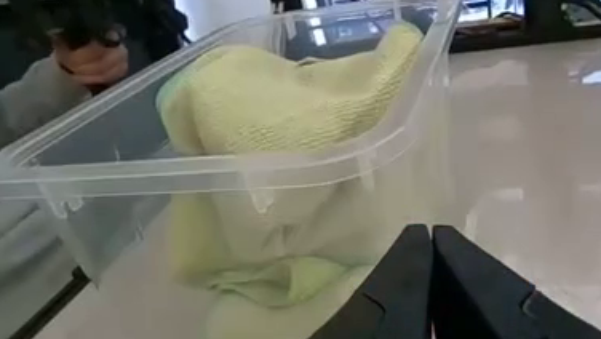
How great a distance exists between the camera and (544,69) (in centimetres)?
57.4

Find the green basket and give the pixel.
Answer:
(384,202)

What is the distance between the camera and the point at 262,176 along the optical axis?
0.18 m

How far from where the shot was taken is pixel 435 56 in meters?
0.23

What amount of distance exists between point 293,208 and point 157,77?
14.9cm

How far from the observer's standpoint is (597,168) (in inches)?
14.61

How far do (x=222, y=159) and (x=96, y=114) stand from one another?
0.422ft

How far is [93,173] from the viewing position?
21.4 cm

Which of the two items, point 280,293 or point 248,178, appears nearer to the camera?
point 248,178

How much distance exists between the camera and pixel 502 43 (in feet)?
2.20

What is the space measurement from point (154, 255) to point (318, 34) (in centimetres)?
21.5

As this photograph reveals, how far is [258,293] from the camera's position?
0.942 ft

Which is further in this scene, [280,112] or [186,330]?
[186,330]

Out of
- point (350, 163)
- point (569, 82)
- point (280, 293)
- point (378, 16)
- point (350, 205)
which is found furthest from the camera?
point (569, 82)

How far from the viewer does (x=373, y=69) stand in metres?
0.26

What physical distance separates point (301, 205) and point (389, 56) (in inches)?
3.53

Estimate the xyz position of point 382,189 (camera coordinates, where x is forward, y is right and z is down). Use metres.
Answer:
(0.218, 0.035, 0.008)

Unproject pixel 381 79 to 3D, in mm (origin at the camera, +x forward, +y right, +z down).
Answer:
(242, 39, -43)
